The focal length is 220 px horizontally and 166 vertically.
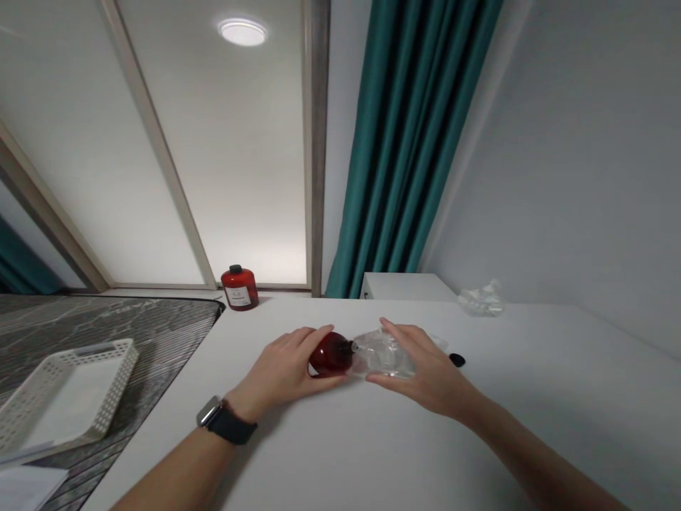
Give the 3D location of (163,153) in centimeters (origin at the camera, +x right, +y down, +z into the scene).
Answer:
(-93.6, -71.7, 110.2)

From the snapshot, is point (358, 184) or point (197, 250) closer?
point (358, 184)

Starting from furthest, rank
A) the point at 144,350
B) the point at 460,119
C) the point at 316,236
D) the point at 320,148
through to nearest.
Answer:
the point at 316,236 > the point at 320,148 > the point at 460,119 > the point at 144,350

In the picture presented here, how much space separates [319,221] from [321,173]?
32.8 centimetres

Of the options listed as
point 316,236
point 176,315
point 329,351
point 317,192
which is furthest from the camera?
point 316,236

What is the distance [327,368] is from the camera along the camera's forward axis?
11.75 inches

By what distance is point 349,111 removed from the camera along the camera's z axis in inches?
40.70

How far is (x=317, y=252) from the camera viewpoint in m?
1.400

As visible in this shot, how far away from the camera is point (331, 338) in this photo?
0.311 meters

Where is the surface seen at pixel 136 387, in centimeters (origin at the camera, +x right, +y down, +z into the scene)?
(-49.9, 43.0, 49.0)

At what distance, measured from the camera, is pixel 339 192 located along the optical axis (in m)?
1.278

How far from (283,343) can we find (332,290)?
3.946 ft

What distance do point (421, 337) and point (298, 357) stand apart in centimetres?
16.5

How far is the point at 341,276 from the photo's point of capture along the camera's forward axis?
1.388 m

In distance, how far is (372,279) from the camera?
1258mm

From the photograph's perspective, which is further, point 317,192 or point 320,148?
point 317,192

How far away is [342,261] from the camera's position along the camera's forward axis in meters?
1.317

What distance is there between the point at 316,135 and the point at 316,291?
122.2 centimetres

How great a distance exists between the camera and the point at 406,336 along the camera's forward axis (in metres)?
0.297

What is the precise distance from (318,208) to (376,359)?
3.531 ft

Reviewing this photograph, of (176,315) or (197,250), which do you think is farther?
(197,250)

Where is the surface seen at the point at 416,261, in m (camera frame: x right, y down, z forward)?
(0.446, 0.047, 1.378)

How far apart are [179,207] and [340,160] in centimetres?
104.7
